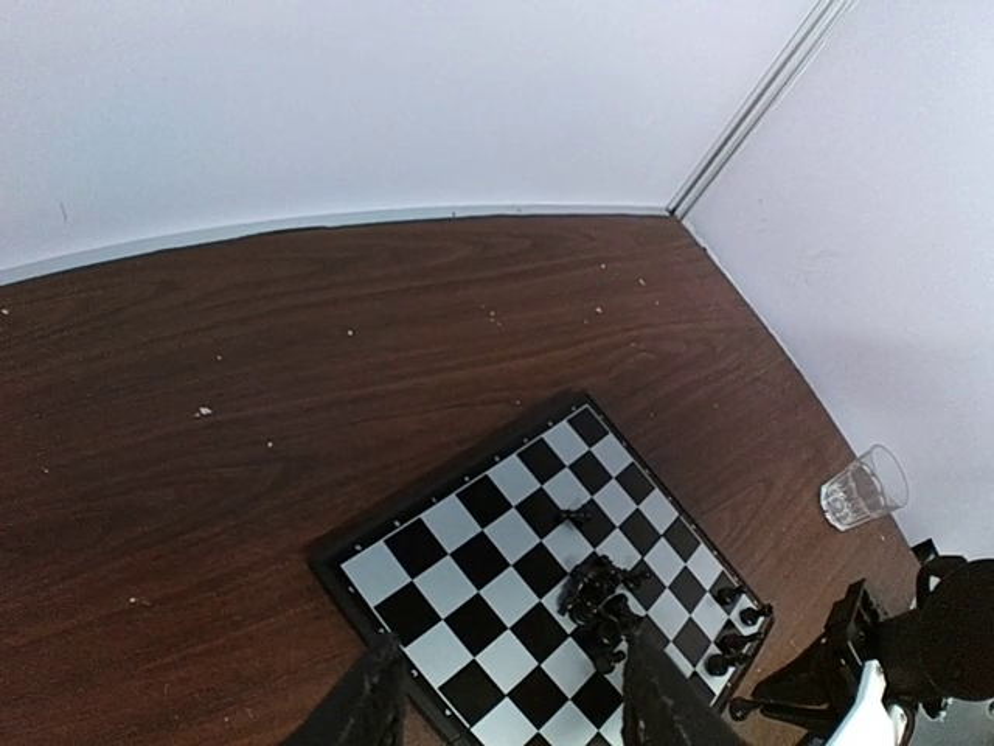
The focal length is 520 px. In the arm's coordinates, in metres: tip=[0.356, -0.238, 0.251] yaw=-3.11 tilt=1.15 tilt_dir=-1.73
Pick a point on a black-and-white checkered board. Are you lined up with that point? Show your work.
Black-and-white checkered board: pixel (457, 574)
Where the gripper would land if lowered straight down: (363, 709)
Gap right in the picture: about 0.049 m
Gap up in the picture: about 0.093 m
Picture right, in the arm's axes = (cos(yaw), sin(yaw)) = (cos(-3.11), sin(-3.11)) = (-1.000, -0.032)
Picture up, in the arm's axes = (-sin(yaw), cos(yaw)) = (0.032, -1.000)
Move = gap right * picture right + gap up * picture up = 0.049 * (-1.000, -0.032) + 0.093 * (0.032, -1.000) = (-0.046, -0.095) m
Goal = tip + move = (0.356, -0.238) + (-0.046, -0.095) = (0.310, -0.333) m
Length of the move = sqrt((-0.046)^2 + (-0.095)^2) = 0.106 m
Lined up (within 0.02 m)? 0.106 >= 0.02, so no
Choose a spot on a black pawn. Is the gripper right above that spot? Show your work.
Black pawn: pixel (750, 617)
Where the gripper would land if lowered straight down: (363, 709)
Gap right in the picture: about 0.310 m
Gap up in the picture: about 0.077 m
Picture right, in the arm's axes = (cos(yaw), sin(yaw)) = (cos(-3.11), sin(-3.11)) = (-1.000, -0.032)
Picture up, in the arm's axes = (-sin(yaw), cos(yaw)) = (0.032, -1.000)
Move = gap right * picture right + gap up * picture up = 0.310 * (-1.000, -0.032) + 0.077 * (0.032, -1.000) = (-0.308, -0.087) m
Goal = tip + move = (0.356, -0.238) + (-0.308, -0.087) = (0.048, -0.325) m
Length of the move = sqrt((-0.308)^2 + (-0.087)^2) = 0.320 m
Lined up (within 0.02 m)? 0.320 >= 0.02, so no
